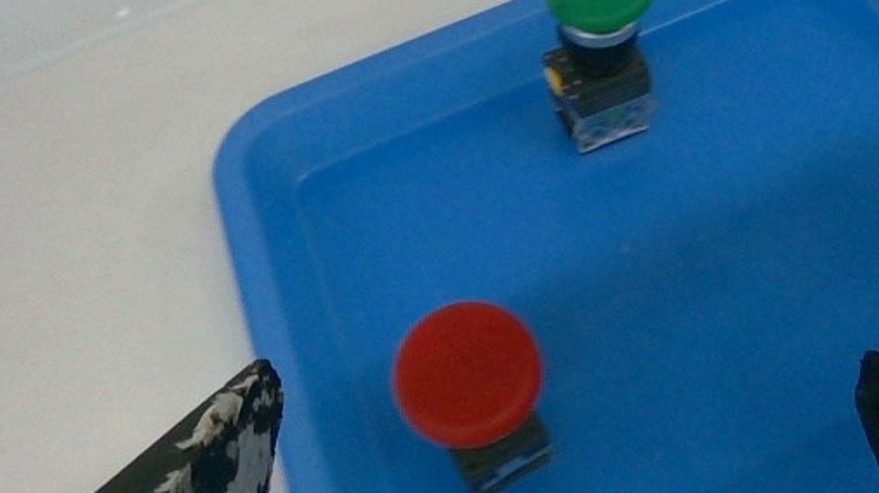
Horizontal move in the image needed to bring the shallow blue tray seen at (252, 195) to the red button seen at (468, 375): right.
toward the red button seen at (468, 375), the camera-relative depth direction for the shallow blue tray seen at (252, 195): closer
Vertical direction in the photo, the shallow blue tray seen at (252, 195) to the red button seen at (468, 375): down.
